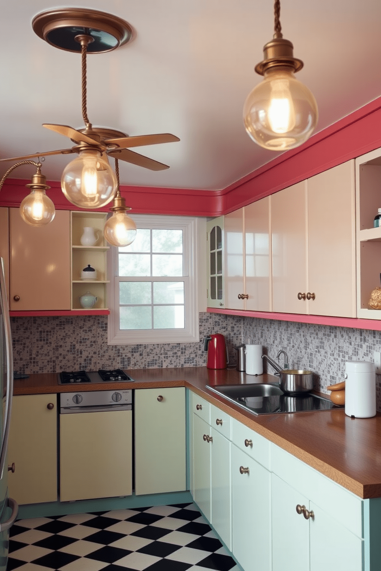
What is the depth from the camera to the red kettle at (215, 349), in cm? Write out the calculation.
Edge pixels: (213, 334), (217, 369)
True size across the view ≈ 29.5 cm
Size in the image = √((217 - 213)² + (369 - 334)²) = 35 px
Focal length ≈ 530 px
Depth = focal length · true size / size in the image = 530 · 29.5 / 35 = 446.7 cm
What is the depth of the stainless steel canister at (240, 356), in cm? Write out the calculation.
Edge pixels: (240, 344), (240, 371)
True size across the view ≈ 21.9 cm
Size in the image = 371 - 344 = 27 px
Depth = focal length · true size / size in the image = 530 · 21.9 / 27 = 429.9 cm
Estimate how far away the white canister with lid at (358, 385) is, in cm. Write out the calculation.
Edge pixels: (360, 361), (360, 417)
True size across the view ≈ 27.2 cm
Size in the image = 417 - 361 = 56 px
Depth = focal length · true size / size in the image = 530 · 27.2 / 56 = 257.4 cm
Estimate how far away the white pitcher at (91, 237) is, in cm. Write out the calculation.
Edge pixels: (80, 237), (99, 237)
True size across the view ≈ 14.7 cm
Size in the image = 99 - 80 = 19 px
Depth = focal length · true size / size in the image = 530 · 14.7 / 19 = 410.1 cm
